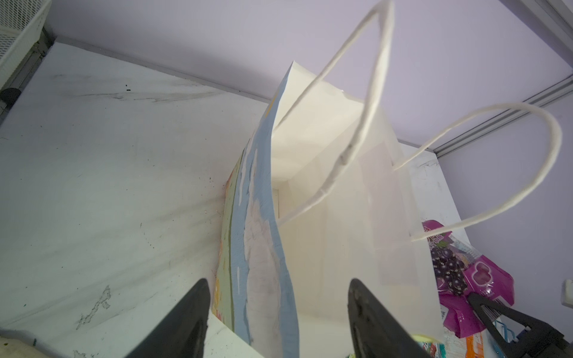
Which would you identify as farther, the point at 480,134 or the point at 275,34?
the point at 480,134

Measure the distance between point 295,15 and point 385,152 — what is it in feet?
1.076

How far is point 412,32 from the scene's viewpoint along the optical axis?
42.1cm

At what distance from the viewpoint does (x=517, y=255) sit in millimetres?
600

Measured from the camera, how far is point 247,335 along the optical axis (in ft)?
0.483

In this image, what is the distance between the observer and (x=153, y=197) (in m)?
0.337

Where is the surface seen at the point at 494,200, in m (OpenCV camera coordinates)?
(0.701, 0.077, 0.661)

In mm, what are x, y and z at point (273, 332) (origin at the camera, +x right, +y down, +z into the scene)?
(-5, 81, 112)

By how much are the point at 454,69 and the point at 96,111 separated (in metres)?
0.787

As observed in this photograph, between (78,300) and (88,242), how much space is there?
68 millimetres

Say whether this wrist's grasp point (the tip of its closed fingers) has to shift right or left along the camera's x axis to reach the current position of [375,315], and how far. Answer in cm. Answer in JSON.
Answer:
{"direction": "right", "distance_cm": 3.3}

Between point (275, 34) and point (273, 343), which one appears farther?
point (275, 34)

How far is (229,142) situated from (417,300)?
390 mm

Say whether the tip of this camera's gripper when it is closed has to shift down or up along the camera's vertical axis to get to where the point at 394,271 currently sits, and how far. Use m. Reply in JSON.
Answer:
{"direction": "down", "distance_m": 0.030}

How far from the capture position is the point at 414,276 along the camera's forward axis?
0.162 m

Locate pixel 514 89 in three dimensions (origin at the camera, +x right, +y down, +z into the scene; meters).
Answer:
(0.654, -0.229, 0.564)

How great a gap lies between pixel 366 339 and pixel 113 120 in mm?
462

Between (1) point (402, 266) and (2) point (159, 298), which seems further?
(2) point (159, 298)

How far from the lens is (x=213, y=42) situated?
42.2 centimetres

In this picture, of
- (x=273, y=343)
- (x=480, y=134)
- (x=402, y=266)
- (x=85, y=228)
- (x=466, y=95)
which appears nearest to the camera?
(x=273, y=343)

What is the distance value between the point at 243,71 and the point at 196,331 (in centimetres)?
50.1

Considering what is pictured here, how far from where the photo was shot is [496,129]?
0.677 meters

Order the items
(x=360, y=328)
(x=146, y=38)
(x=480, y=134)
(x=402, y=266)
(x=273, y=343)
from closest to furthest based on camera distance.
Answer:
(x=360, y=328) → (x=273, y=343) → (x=402, y=266) → (x=146, y=38) → (x=480, y=134)

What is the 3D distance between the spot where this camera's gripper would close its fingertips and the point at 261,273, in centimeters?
3.8

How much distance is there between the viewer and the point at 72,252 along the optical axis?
10.76 inches

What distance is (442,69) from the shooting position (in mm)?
499

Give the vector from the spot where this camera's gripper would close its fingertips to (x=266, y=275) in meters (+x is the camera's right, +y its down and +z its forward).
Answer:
(-0.009, 0.006, 0.026)
